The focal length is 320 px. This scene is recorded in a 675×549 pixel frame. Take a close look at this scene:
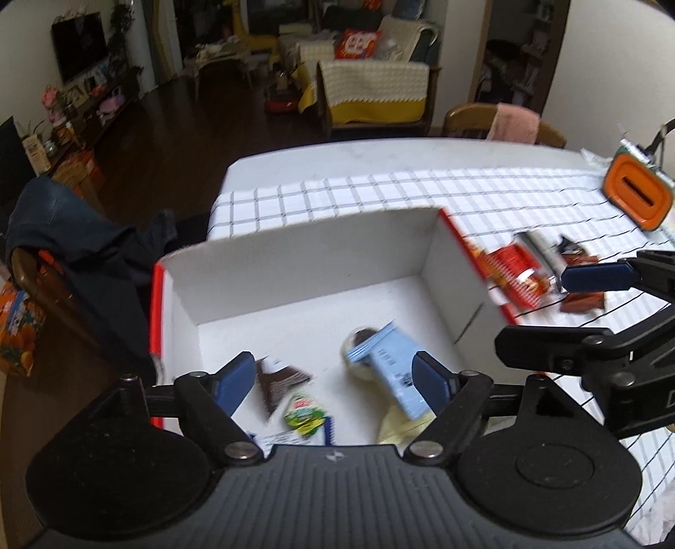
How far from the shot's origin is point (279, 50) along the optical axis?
3.190m

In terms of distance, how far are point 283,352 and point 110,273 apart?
1.807 feet

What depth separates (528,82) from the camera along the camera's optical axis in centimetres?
221.1

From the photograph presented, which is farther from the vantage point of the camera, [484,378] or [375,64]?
[375,64]

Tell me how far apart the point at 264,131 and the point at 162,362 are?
221.0cm

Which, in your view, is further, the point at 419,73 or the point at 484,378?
the point at 419,73

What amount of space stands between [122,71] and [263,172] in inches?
158.71

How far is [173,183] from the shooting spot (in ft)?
5.527

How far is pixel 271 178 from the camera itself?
1.620ft

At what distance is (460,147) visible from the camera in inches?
23.00

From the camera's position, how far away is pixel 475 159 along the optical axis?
55.9 cm

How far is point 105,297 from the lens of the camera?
571 millimetres

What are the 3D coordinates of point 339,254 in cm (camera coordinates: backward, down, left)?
(-30.7, -2.7, -0.5)

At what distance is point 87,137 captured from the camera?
6.041 feet

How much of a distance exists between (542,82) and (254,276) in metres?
3.192

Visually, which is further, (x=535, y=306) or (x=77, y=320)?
(x=77, y=320)

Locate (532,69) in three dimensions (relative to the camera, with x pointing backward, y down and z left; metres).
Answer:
(-2.105, -2.068, -1.929)

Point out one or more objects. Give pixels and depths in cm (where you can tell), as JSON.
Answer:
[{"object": "white-and-blue packet", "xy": [291, 439]}, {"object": "brown triangular packet", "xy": [280, 380], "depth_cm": 25.3}, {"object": "white cardboard box", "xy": [303, 270], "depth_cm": 31.0}, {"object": "light blue packet", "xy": [390, 363], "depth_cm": 23.7}, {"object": "dark garment", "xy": [67, 236], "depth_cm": 48.3}, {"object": "green jelly cup", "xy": [303, 411], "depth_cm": 25.0}]
